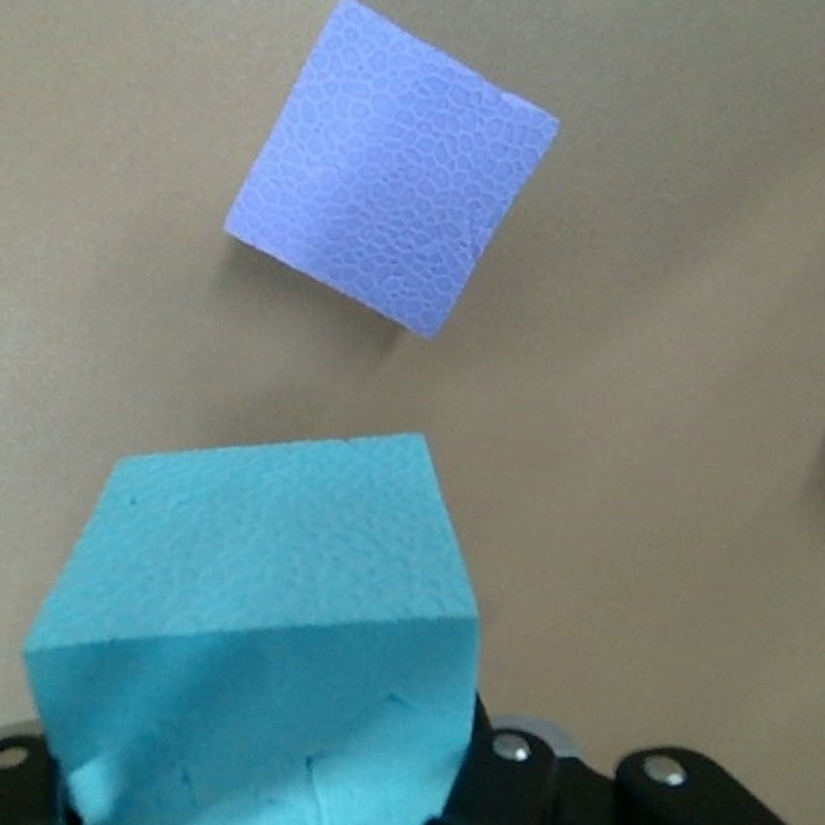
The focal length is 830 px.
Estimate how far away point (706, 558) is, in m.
0.292
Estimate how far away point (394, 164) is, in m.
0.189
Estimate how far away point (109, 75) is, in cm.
23.8
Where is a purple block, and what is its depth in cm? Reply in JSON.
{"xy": [385, 177], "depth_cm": 19.0}
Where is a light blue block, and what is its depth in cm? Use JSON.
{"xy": [254, 641], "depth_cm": 10.5}
